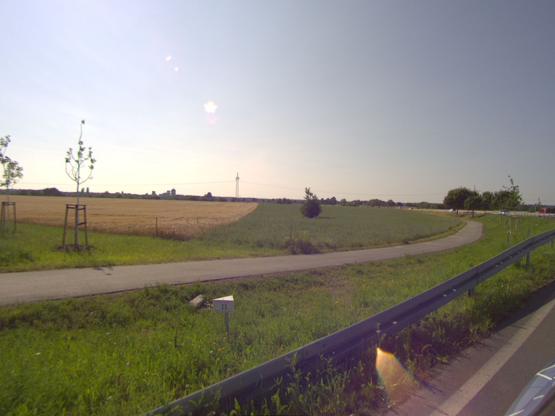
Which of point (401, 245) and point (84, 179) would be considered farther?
point (401, 245)

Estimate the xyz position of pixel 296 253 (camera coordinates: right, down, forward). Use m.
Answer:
(0.86, 2.02, 15.95)

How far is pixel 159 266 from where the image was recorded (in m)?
10.4

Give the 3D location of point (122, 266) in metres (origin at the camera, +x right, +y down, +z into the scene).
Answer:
(-4.52, 1.65, 10.02)

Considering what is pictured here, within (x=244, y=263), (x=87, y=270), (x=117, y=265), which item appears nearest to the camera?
(x=87, y=270)

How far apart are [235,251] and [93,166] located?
679 cm

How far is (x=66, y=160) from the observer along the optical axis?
43.2ft

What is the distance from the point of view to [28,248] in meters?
12.8

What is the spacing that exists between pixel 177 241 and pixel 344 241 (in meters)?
9.79

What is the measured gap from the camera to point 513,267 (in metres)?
8.12

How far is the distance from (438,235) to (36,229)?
34369mm

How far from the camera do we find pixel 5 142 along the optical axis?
19.5 metres

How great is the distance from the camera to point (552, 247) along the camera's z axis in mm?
10777

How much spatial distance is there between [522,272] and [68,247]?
14234 millimetres

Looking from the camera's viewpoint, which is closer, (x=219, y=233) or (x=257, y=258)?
(x=257, y=258)

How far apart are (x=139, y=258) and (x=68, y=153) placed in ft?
18.7

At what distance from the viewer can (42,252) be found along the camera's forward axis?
1214 cm

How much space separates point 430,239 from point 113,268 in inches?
1079

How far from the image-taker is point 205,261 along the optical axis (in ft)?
38.4

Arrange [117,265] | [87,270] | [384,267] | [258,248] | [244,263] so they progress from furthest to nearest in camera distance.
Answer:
[258,248]
[384,267]
[244,263]
[117,265]
[87,270]

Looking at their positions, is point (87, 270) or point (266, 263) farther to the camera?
point (266, 263)

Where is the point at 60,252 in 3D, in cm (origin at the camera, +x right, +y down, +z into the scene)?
(-808, 160, 1268)

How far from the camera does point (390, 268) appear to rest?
12860 mm
